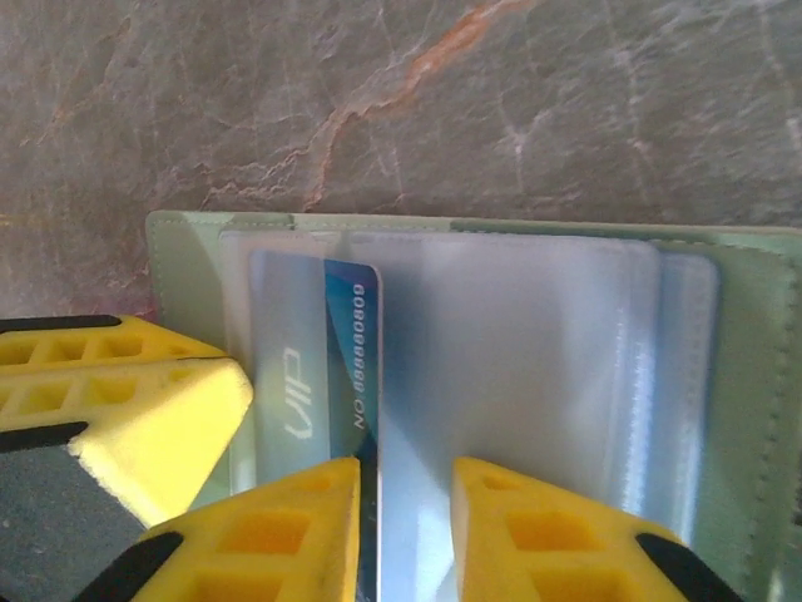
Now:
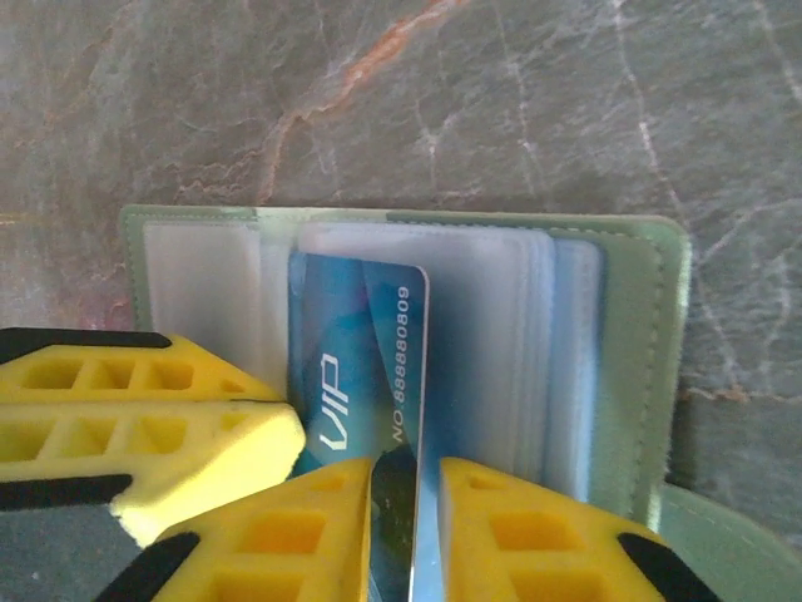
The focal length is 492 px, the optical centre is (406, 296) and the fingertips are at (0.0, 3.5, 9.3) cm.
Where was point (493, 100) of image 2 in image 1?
[596, 94]
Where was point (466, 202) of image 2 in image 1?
[562, 209]
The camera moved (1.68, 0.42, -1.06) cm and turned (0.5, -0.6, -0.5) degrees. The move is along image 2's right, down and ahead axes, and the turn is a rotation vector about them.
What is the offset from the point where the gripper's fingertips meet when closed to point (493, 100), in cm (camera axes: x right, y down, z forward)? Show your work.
Match in image 1: (596, 94)
Lens distortion: small
Corrected for the turn = (596, 94) rotated by (-0.5, 0.6, 0.5) degrees = (603, 100)
Disparity in x = 603 - 493 = 110 px
Pixels from centre = 603 - 406 = 197 px
Depth = (focal length * move right - pixels from centre * move ahead) / disparity = (492 * 1.68 - 197 * (-1.06)) / 110 = (826.56 - (-208.82)) / 110 = 1035.38 / 110 = 9.4 cm
Right of the camera = (x - centre x) * depth / focal length = (493 - 406) * 9.4 / 492 = 1.7 cm
Down from the camera = (y - centre y) * depth / focal length = (100 - 296) * 9.4 / 492 = -3.7 cm
From the fingertips = (right, down, depth) - fingertips = (1.7, -3.7, 9.4) - (0.0, 3.5, 9.3) = (1.7, -7.2, 0.1) cm
Would closing now pinch that exact spot? no
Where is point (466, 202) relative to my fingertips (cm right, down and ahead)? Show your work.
Match in image 1: (562, 209)
Lens distortion: small
Corrected for the turn = (562, 209) rotated by (-0.5, 0.6, 0.5) degrees = (568, 215)
Disparity in x = 568 - 466 = 102 px
Pixels from centre = 568 - 406 = 162 px
Depth = (focal length * move right - pixels from centre * move ahead) / disparity = (492 * 1.68 - 162 * (-1.06)) / 102 = (826.56 - (-171.72)) / 102 = 998.28 / 102 = 9.8 cm
Right of the camera = (x - centre x) * depth / focal length = (466 - 406) * 9.8 / 492 = 1.2 cm
Down from the camera = (y - centre y) * depth / focal length = (202 - 296) * 9.8 / 492 = -1.9 cm
From the fingertips = (right, down, depth) - fingertips = (1.2, -1.9, 9.8) - (0.0, 3.5, 9.3) = (1.2, -5.4, 0.5) cm
Would closing now pinch that exact spot? no
